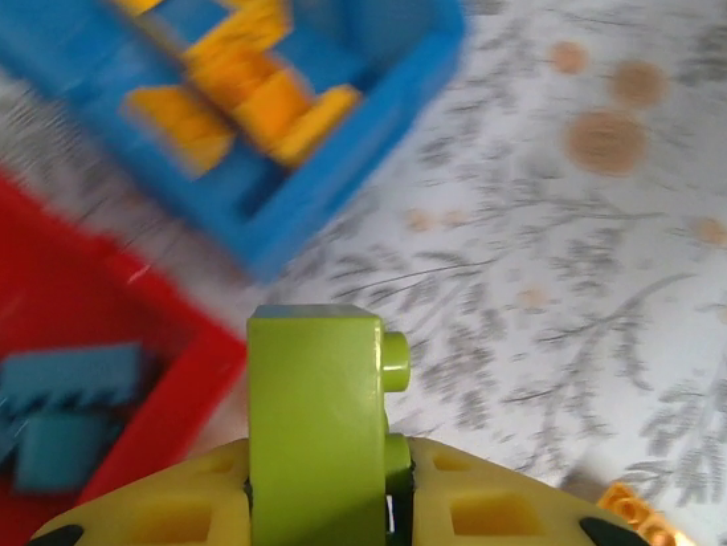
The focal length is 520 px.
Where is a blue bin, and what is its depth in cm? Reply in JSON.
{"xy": [378, 20], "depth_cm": 26.1}
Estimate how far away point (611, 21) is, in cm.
28.9
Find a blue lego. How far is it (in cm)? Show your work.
Position in the image: (64, 447)
Edge pixels: (61, 491), (63, 413)
Size in the image = √((63 − 61)² + (491 − 413)²) = 78 px
True size ≈ 3.3 cm
Distance = focal length × true size ÷ size in the image = 520 × 3.3 ÷ 78 = 22.0 cm
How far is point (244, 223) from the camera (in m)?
0.199
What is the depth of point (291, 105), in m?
0.256
